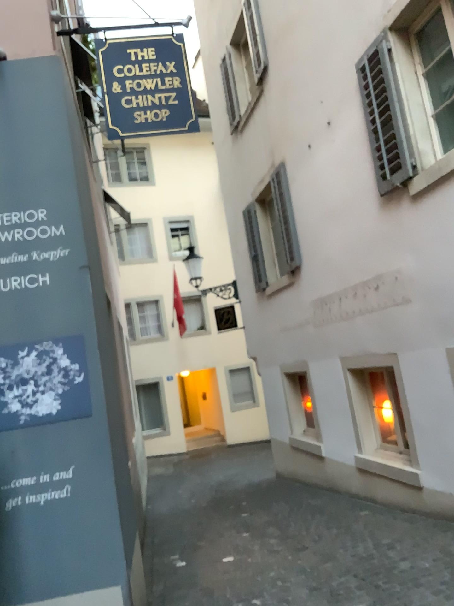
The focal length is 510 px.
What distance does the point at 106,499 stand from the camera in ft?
9.94

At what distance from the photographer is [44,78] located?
345 centimetres

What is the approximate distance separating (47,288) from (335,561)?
313 centimetres

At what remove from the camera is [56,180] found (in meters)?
3.34

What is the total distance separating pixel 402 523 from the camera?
489 centimetres

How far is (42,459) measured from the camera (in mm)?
3039

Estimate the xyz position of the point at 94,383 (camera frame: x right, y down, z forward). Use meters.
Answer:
(-0.81, 0.54, 3.14)

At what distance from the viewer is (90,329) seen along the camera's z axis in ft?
10.5

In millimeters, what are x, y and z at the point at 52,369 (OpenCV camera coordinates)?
(-1067, 447, 3119)

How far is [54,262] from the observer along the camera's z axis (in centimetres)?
325

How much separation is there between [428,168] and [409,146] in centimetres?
31

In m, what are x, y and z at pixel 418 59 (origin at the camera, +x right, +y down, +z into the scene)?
(1.70, -2.09, 4.47)

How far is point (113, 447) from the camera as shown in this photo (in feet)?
10.9

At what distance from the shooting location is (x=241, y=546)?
16.0ft

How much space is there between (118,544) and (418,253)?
3374mm

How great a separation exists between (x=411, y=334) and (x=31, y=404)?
135 inches

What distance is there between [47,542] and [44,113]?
2.70 m
